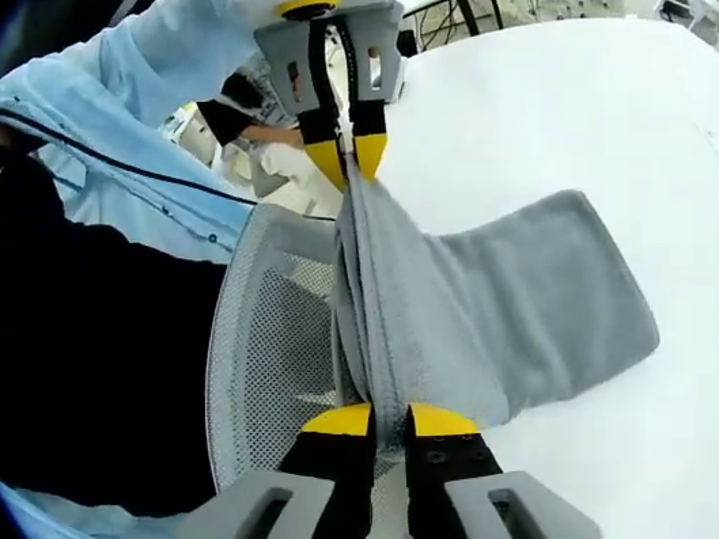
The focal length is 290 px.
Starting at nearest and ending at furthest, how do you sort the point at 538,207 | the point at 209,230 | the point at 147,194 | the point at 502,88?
1. the point at 147,194
2. the point at 538,207
3. the point at 209,230
4. the point at 502,88

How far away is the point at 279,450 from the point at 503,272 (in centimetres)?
26.3

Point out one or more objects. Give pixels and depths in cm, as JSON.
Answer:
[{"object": "towel", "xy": [518, 314], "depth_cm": 23.4}]

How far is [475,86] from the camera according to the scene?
0.395 metres

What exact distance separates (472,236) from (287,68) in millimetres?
239

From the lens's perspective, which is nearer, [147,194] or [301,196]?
[147,194]

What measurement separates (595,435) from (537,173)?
29.8 centimetres

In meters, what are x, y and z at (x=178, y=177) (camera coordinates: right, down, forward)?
(-0.194, -0.099, 0.251)

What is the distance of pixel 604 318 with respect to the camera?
0.637 ft

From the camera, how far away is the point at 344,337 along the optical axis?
12.9 cm

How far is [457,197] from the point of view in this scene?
331mm

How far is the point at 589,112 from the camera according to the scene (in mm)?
270

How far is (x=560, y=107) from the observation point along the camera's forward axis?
0.297 m

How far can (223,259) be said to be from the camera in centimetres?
34.3

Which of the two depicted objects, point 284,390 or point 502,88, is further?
point 502,88

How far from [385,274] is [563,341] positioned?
0.632ft

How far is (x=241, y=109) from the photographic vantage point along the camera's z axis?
2.964ft

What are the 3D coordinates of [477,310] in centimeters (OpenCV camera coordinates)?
(11.2, 3.9, 25.6)
